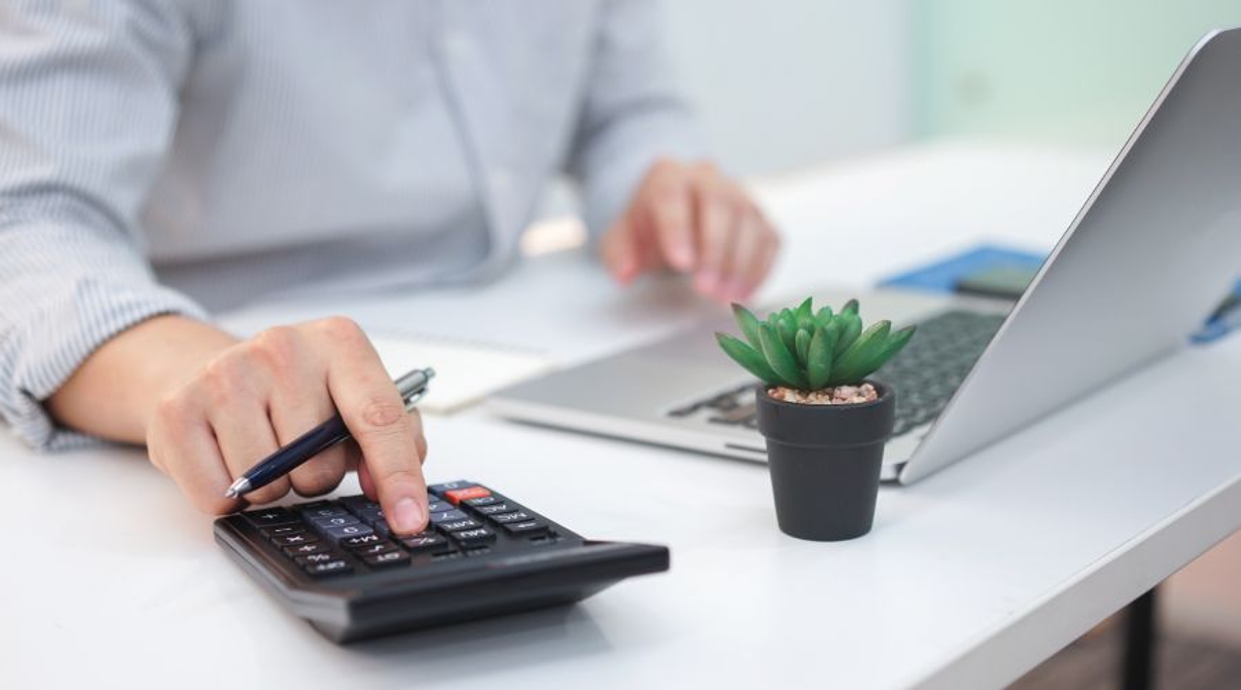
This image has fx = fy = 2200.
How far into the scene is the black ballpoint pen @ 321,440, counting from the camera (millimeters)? 1012
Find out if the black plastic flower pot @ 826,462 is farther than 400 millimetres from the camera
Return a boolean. true
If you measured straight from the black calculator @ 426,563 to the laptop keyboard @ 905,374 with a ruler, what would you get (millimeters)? 398
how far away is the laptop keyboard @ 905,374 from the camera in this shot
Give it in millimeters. 1212
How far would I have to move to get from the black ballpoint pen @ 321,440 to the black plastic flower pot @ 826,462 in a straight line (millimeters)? 231
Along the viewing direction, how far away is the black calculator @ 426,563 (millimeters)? 900
